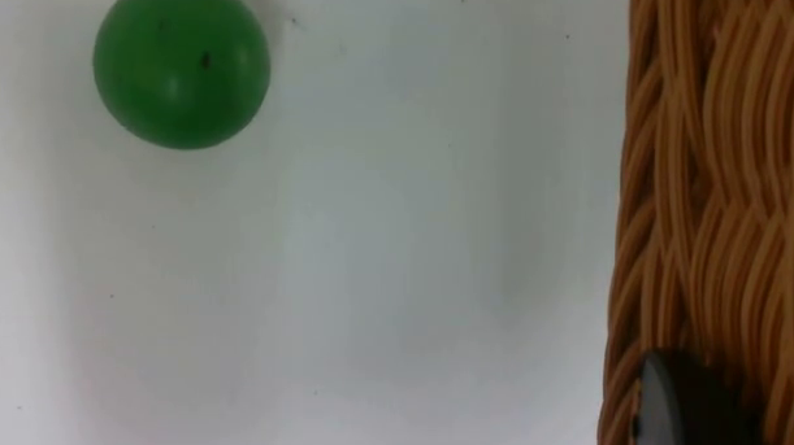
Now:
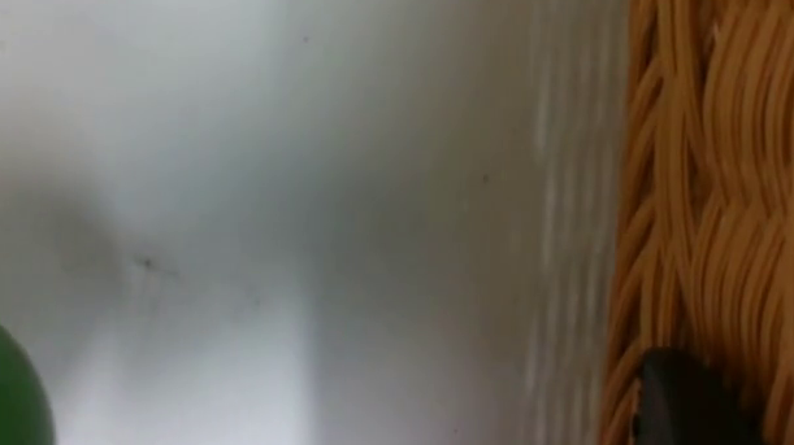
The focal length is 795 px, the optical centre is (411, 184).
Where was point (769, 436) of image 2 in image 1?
on the gripper
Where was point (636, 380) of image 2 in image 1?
on the gripper
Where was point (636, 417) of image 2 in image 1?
on the gripper
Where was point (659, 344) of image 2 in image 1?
on the gripper
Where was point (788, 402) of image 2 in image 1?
on the gripper
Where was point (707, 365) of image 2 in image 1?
on the gripper
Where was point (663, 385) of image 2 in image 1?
on the gripper
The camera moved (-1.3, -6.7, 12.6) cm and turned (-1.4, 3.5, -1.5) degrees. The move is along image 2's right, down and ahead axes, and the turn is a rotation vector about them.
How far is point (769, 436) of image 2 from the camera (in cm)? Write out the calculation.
Same point in image 1: it moves with the camera, so can't triangulate
Depth by eye ≈ 8.8 cm
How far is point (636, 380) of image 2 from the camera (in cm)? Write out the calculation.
Same point in image 1: it moves with the camera, so can't triangulate
Depth by eye ≈ 10.8 cm
